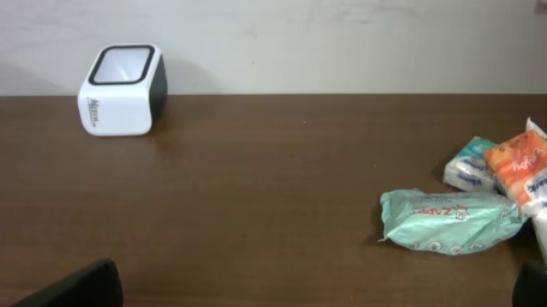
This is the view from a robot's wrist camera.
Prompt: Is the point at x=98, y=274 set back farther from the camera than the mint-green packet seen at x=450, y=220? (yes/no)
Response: No.

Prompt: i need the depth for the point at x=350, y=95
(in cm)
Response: Roughly 61.9 cm from the viewpoint.

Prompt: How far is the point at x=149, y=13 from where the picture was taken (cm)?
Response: Roughly 58.6 cm.

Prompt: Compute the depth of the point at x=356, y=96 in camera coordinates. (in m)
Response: It's about 0.613 m away.

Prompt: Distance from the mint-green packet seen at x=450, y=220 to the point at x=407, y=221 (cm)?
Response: Looks like 3.4 cm.

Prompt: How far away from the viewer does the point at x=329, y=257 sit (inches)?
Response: Approximately 12.9 in.

